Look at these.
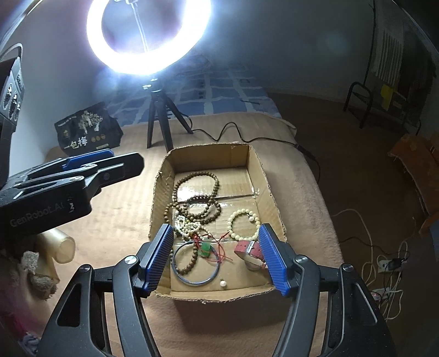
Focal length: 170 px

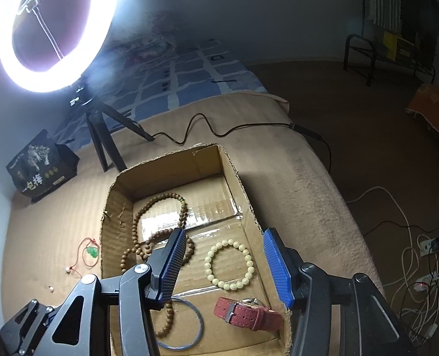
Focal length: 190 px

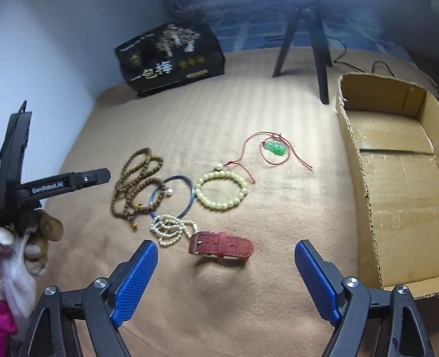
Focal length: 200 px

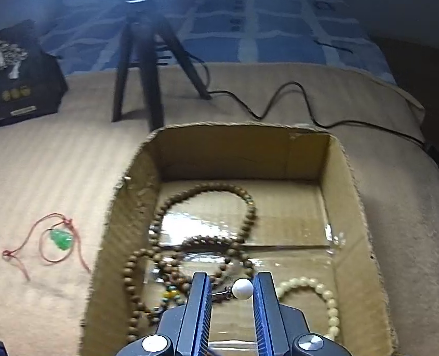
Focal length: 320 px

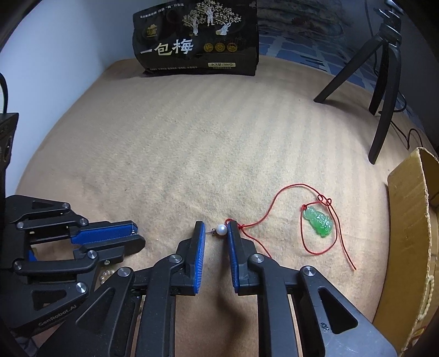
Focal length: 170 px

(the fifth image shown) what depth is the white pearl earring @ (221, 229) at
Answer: Roughly 12.1 centimetres.
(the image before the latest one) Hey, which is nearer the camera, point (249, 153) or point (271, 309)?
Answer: Point (271, 309).
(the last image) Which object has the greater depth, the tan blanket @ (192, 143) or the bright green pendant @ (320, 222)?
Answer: The tan blanket.
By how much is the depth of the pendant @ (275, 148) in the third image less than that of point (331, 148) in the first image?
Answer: 65.4 centimetres.
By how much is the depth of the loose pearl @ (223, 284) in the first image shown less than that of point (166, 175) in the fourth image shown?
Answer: 9.8 centimetres.
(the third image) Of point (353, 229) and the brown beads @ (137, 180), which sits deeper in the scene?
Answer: The brown beads @ (137, 180).
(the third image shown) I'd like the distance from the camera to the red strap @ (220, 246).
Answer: Roughly 15.3 centimetres.
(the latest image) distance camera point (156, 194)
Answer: Roughly 14.7 centimetres.
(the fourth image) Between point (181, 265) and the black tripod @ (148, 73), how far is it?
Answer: Roughly 19.2 centimetres.
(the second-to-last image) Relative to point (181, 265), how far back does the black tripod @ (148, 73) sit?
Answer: Roughly 5.9 centimetres.
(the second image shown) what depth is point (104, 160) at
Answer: Roughly 34.9 centimetres.
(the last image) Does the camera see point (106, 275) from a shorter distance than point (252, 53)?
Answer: Yes.
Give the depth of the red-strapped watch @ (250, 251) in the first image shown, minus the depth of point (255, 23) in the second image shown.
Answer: -89.6 centimetres.
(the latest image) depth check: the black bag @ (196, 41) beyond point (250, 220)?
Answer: Yes.
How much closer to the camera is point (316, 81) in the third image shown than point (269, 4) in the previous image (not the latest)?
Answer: 46.8 centimetres.
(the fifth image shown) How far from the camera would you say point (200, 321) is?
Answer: Roughly 9.0 centimetres.
